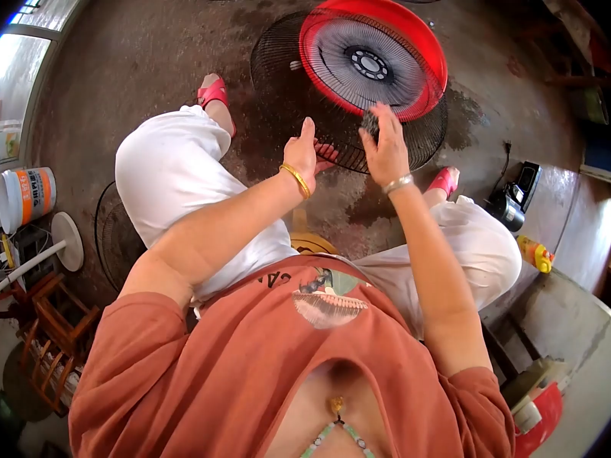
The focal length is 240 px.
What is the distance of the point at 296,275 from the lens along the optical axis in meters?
0.310

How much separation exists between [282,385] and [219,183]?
0.283 meters

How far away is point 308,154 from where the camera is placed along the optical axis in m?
0.333

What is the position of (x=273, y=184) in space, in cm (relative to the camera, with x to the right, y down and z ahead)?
(-4.3, -6.0, 30.8)

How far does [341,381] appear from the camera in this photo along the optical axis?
0.192 metres

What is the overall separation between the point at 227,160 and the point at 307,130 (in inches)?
17.14

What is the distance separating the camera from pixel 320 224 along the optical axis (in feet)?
2.563

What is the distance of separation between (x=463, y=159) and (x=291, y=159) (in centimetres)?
72.9

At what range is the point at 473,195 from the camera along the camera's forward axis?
0.734 meters

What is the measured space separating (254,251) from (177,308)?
0.182m

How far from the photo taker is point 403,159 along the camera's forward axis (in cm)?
33.4

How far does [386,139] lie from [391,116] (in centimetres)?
5.3

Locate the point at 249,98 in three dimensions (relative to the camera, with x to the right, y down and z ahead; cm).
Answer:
(-17.2, -40.3, 63.3)

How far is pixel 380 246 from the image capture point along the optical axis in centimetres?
80.1

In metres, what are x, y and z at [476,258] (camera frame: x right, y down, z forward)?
(0.290, 0.048, 0.321)

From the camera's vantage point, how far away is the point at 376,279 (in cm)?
43.1

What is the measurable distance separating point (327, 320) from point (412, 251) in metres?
0.183

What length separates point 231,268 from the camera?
0.348m
